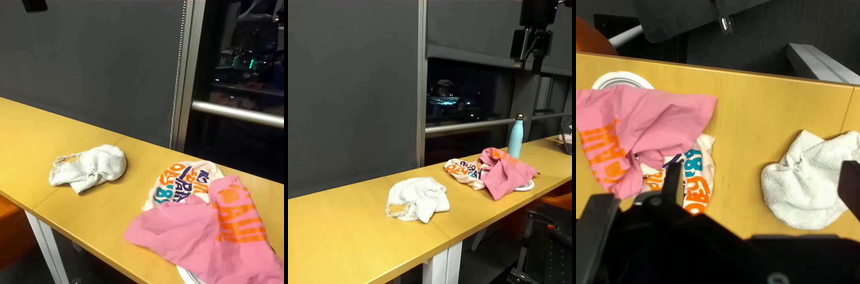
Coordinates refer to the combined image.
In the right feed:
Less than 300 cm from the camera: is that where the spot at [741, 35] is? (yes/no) yes
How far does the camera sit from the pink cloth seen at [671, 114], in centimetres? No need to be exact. Looks like 60 cm.
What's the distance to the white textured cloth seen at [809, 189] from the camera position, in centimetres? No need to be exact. 60 cm.
